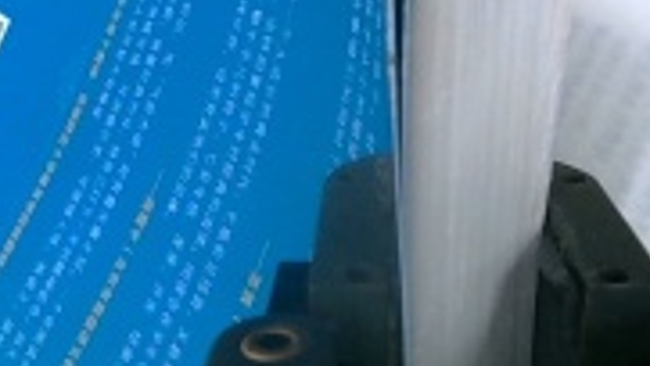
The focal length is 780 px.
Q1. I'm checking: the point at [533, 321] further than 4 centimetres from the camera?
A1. yes

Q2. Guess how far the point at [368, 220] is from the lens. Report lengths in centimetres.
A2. 9.5 centimetres

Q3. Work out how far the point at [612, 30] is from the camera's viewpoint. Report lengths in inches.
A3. 6.8 inches

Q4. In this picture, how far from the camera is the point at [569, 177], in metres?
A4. 0.106 metres

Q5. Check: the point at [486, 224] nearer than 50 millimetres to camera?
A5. no

